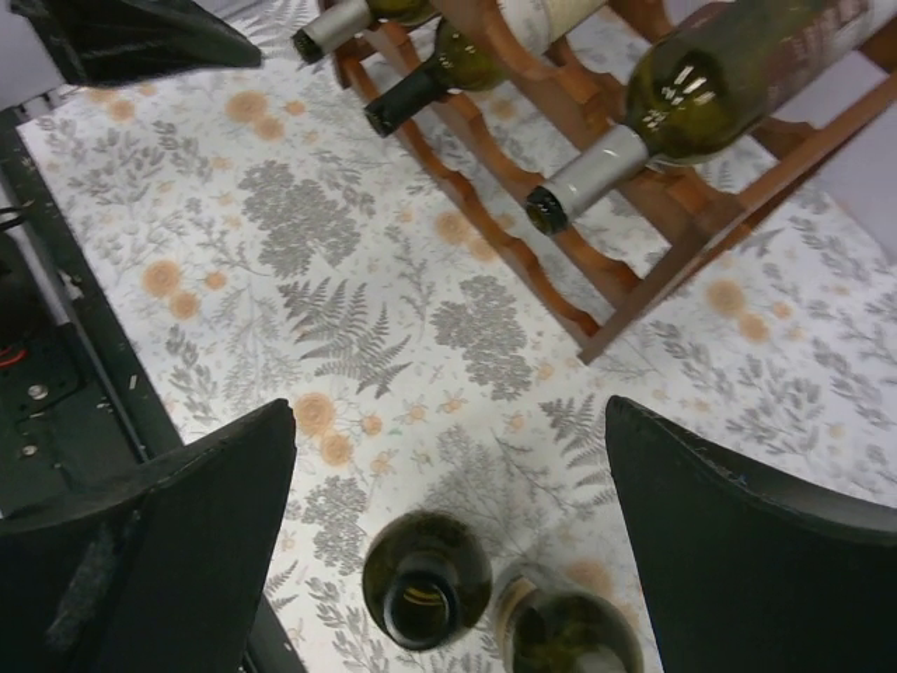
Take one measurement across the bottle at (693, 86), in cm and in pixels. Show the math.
Actual size ≈ 6.9 cm
Edge pixels: (660, 43), (736, 140)
Size in the image = sqrt((736 - 660)^2 + (140 - 43)^2) = 123 px
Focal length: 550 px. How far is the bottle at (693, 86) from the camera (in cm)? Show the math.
Distance from the camera = focal length * actual size / size in the image = 550 * 6.9 / 123 = 30.9 cm
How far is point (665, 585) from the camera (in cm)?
10.9
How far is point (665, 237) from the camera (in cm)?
32.1
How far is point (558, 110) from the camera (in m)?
0.330
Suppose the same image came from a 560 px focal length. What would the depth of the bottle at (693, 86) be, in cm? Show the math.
Distance from the camera = focal length * actual size / size in the image = 560 * 6.9 / 123 = 31.4 cm
